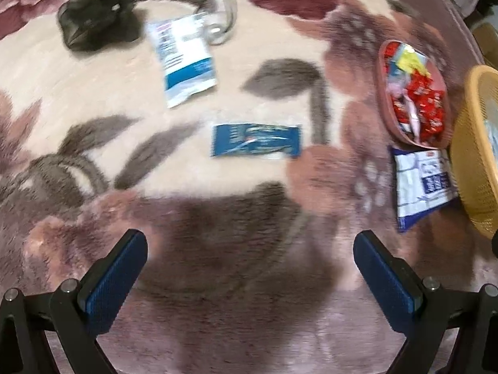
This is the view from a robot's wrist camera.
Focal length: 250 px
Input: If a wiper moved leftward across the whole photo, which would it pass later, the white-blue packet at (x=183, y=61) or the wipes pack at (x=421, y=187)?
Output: the white-blue packet
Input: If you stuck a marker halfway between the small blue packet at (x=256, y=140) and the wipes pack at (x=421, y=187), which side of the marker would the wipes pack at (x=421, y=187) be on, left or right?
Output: right
